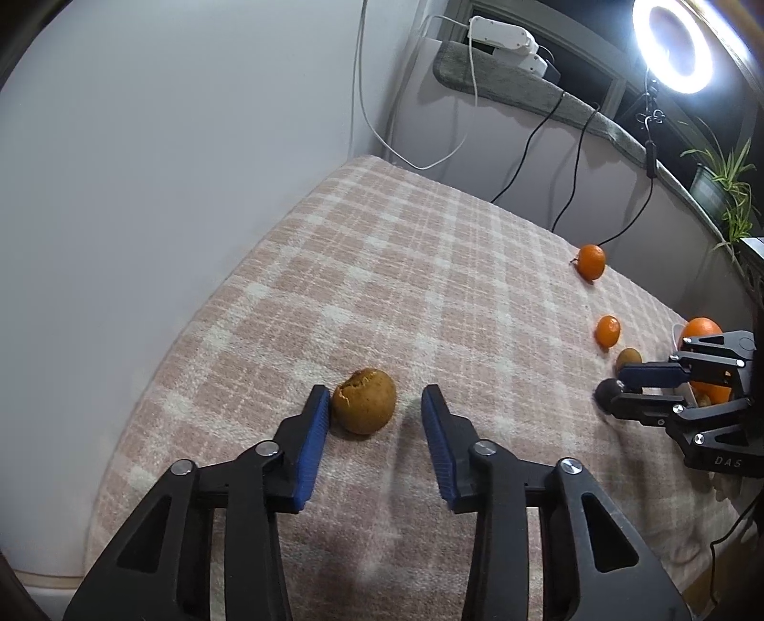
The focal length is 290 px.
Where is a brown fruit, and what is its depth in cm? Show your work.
Location: (364, 400)
Edge pixels: (341, 426), (390, 377)
Size in the image = sqrt((390 - 341)^2 + (426 - 377)^2) = 69 px
Physical size ≈ 2.7 cm
Depth = focal length * physical size / size in the image = 290 * 2.7 / 69 = 11.3 cm
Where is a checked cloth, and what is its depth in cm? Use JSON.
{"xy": [382, 268], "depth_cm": 18.8}
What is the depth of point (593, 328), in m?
0.203
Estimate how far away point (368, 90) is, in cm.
26.4
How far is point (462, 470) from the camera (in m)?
0.069
